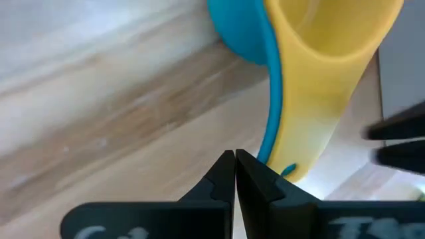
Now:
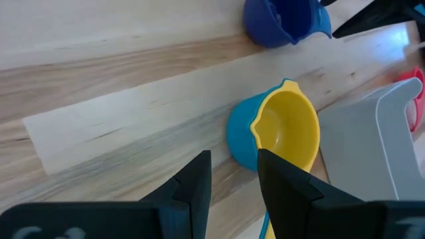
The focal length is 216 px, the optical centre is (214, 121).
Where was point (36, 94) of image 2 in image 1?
out of view
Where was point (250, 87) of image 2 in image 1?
out of view
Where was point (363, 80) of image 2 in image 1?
out of view
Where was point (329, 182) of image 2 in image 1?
[379, 94]
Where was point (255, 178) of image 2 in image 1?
[265, 80]
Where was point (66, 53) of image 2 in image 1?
out of view
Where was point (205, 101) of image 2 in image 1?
out of view
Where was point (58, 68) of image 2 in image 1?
out of view
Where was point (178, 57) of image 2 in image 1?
out of view
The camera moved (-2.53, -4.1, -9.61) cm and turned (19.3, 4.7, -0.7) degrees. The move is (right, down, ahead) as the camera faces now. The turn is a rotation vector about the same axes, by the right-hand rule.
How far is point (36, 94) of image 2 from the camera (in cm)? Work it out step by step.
In image 1: out of view, so can't triangulate
Depth ≈ 15.1 cm
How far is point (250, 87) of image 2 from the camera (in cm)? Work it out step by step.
In image 1: out of view, so can't triangulate
Depth ≈ 24.6 cm
